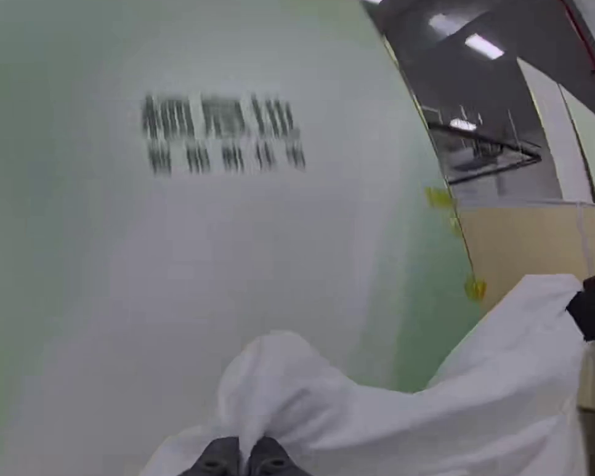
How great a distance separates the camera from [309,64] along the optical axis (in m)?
0.756

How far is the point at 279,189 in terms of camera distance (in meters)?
0.604

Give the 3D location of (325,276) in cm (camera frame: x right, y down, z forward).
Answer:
(4.8, 6.3, 58.8)

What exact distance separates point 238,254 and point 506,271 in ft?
2.457

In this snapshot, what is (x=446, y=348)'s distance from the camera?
2.208 feet

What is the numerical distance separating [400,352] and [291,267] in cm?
26.4

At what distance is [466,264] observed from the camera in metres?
0.779

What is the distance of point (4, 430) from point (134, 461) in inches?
7.46

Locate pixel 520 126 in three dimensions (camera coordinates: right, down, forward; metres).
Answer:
(4.099, -2.158, 5.522)

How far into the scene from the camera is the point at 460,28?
4640mm

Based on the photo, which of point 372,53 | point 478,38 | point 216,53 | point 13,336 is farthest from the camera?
point 478,38

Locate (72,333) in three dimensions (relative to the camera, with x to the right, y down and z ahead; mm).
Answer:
(-296, 119, 385)

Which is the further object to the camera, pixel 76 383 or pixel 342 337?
pixel 342 337

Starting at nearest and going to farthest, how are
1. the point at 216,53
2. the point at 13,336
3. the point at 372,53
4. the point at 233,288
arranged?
the point at 13,336 < the point at 233,288 < the point at 216,53 < the point at 372,53

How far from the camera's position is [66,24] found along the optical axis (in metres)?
0.525

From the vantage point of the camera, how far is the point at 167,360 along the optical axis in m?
0.432

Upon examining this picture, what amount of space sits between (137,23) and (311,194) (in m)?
0.505

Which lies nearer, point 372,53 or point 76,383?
point 76,383

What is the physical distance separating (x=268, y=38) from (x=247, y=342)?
660 millimetres

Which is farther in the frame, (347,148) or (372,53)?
(372,53)

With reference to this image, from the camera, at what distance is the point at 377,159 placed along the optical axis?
744 mm

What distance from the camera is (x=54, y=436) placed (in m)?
0.327

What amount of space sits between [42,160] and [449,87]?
6.516 meters
